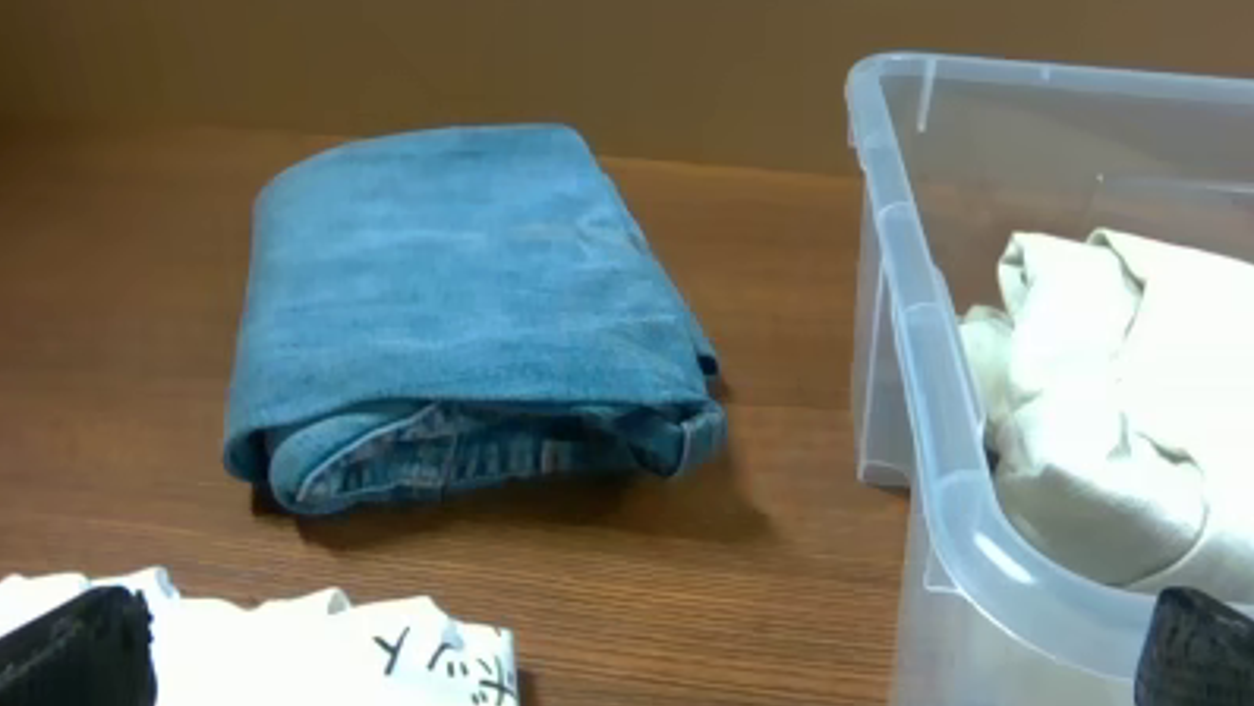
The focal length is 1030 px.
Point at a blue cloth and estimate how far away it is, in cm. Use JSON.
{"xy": [474, 341], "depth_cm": 35.8}
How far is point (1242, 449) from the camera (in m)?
0.259
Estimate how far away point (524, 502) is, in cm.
35.7
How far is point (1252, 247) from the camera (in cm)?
39.2
